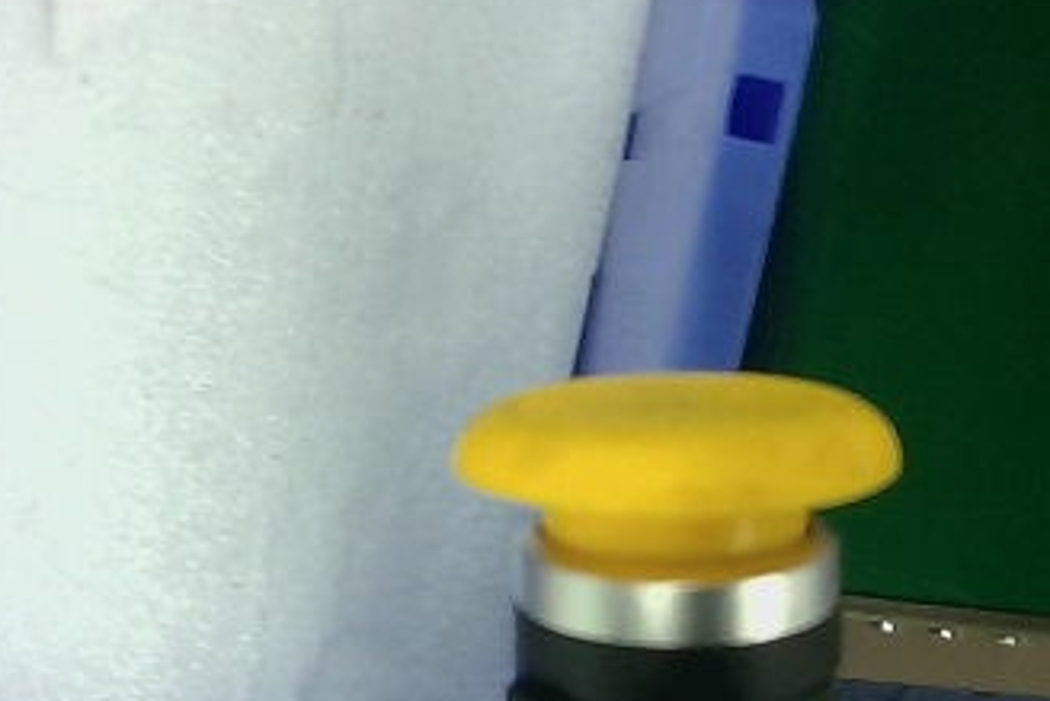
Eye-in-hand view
Compute the real length of the yellow button located at 696,478. Use cm. No need to be exact.
About 4 cm
